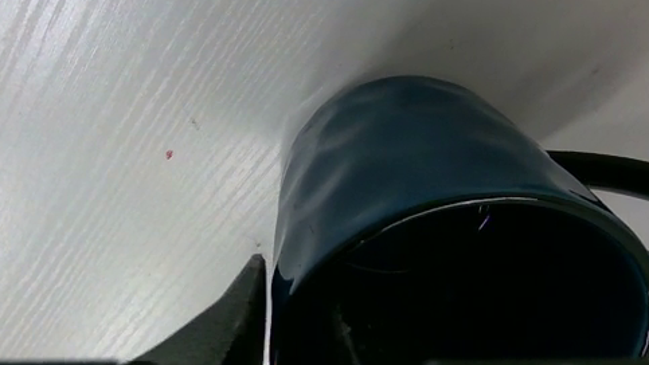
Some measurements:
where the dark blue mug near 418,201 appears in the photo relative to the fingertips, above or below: Above
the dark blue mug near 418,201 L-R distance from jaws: Right: 1 in
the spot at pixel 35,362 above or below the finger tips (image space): Below
